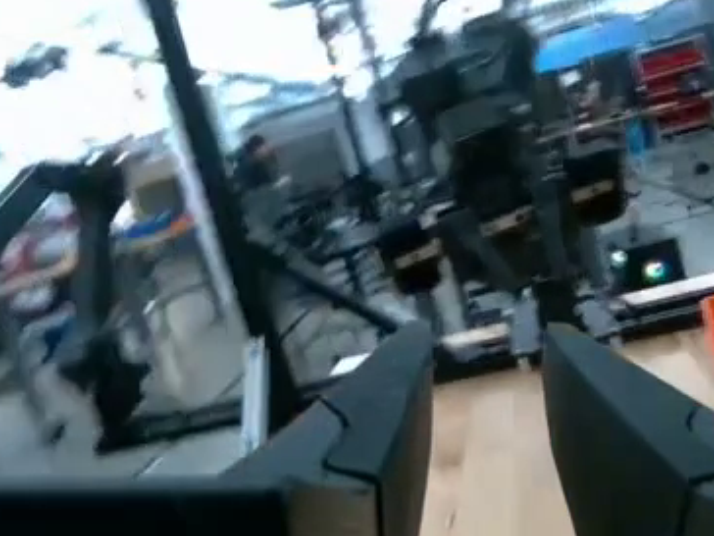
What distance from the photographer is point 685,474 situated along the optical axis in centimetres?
5.6

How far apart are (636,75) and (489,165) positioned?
3.87 m

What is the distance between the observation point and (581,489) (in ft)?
0.27

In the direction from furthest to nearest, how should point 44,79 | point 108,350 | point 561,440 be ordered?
point 44,79 > point 108,350 > point 561,440

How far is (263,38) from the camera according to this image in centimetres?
339.2

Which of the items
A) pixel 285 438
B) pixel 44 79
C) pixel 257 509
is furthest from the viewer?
pixel 44 79

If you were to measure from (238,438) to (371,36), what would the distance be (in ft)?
9.66

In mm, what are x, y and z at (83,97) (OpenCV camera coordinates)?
(-1320, -836, 3230)

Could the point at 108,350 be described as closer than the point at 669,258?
Yes

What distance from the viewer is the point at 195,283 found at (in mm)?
3788

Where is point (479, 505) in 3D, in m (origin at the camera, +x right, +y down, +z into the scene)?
(0.097, 0.186, 0.494)

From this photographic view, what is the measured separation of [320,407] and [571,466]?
0.04 m

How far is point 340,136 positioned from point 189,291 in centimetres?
132.0

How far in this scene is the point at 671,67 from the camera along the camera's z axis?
3721 mm

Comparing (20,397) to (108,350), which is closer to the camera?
(108,350)

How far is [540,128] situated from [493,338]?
0.40 m

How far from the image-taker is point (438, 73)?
0.47 m

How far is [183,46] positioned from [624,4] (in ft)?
12.20

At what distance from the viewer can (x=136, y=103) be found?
3.26 m

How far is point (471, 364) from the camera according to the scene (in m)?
0.76

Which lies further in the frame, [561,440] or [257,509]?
[561,440]

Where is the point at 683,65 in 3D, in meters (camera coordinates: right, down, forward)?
(2.049, -1.269, 3.710)

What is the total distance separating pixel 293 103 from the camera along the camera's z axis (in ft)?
10.99
